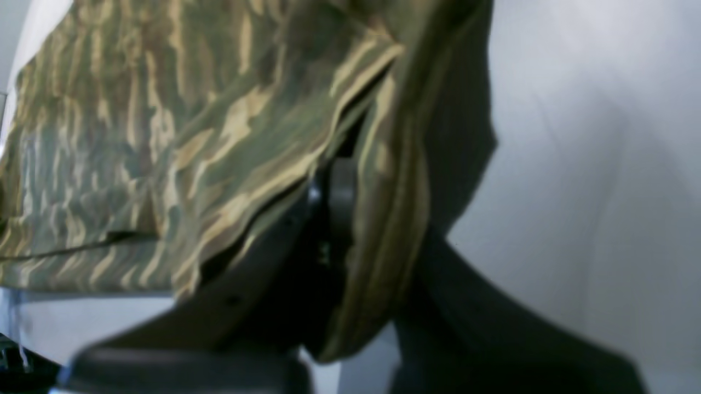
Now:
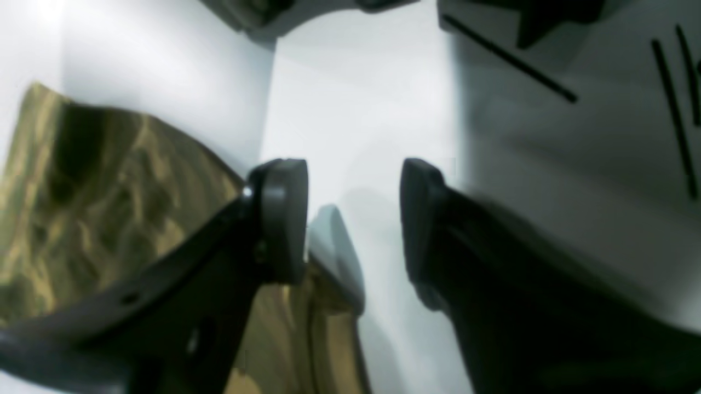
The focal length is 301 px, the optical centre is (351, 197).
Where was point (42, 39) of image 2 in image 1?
out of view
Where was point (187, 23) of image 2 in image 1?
out of view
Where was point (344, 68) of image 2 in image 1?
out of view
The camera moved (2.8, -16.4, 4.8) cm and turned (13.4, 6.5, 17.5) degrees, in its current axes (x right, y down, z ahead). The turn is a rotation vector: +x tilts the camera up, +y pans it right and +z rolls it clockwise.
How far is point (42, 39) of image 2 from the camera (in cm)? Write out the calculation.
Match in image 1: out of view, so can't triangulate
Depth by eye ≈ 27.5 cm
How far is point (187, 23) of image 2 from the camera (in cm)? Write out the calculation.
Match in image 1: out of view, so can't triangulate
Depth by eye ≈ 19.2 cm
